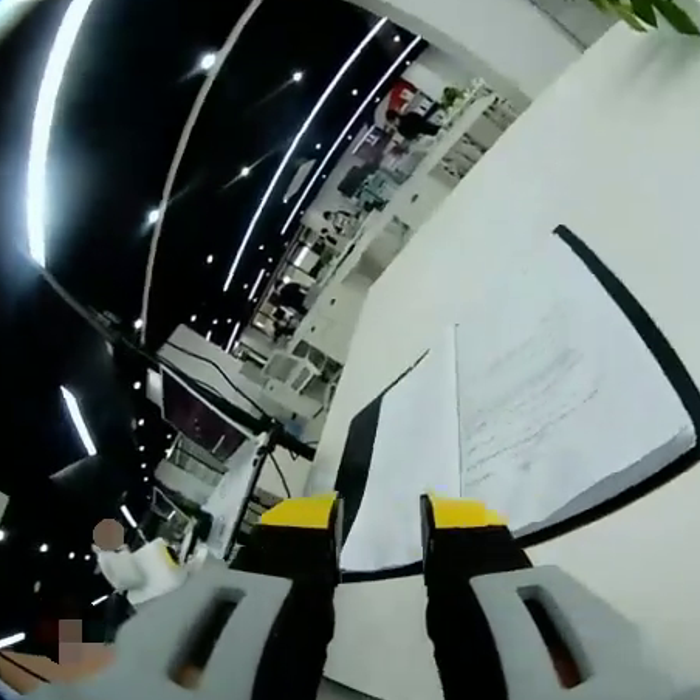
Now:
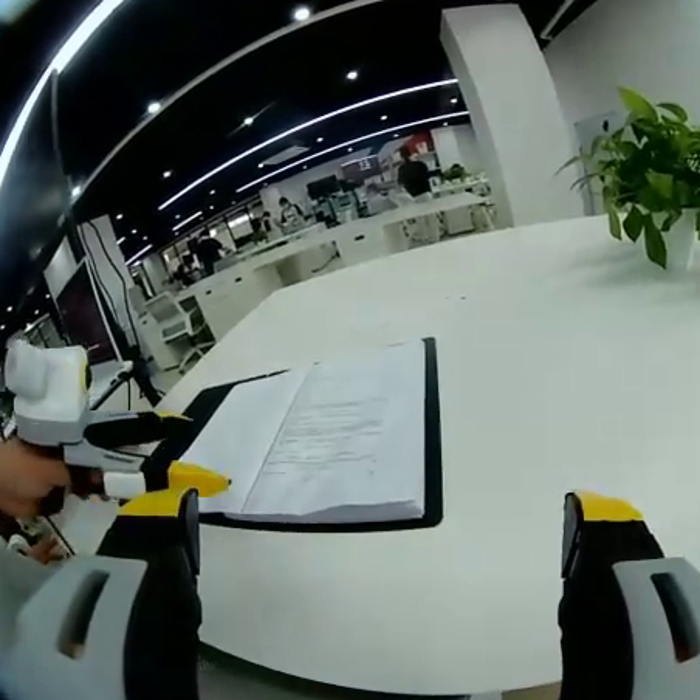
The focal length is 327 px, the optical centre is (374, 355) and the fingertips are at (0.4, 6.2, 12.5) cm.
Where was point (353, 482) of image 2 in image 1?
[591, 440]
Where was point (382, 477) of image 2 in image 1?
[624, 414]
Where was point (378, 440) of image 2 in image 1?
[587, 369]
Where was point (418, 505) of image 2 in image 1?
[690, 431]
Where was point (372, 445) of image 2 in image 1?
[584, 379]
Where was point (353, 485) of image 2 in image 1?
[593, 444]
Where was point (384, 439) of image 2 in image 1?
[593, 363]
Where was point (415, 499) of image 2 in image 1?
[686, 425]
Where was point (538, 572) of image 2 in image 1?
out of view
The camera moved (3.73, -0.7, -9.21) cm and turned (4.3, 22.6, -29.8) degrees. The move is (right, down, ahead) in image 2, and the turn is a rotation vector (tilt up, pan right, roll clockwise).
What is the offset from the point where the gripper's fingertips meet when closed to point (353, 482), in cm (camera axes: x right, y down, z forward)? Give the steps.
In image 1: (591, 440)
Lens distortion: too large to triangulate
Depth ≈ 28.7 cm
Right of the camera ≈ -1.9 cm
Down from the camera ≈ 11.8 cm
From the fingertips = (right, down, depth) - fingertips = (-1.9, 11.8, 28.7) - (0.4, 6.2, 12.5) = (-2.3, 5.6, 16.2) cm
Between the fingers? no
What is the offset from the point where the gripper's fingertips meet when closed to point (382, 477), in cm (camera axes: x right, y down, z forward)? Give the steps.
In image 1: (624, 414)
Lens distortion: too large to triangulate
Depth ≈ 28.1 cm
Right of the camera ≈ 0.7 cm
Down from the camera ≈ 11.1 cm
From the fingertips = (right, down, depth) - fingertips = (0.7, 11.1, 28.1) - (0.4, 6.2, 12.5) = (0.3, 4.9, 15.6) cm
Between the fingers? no
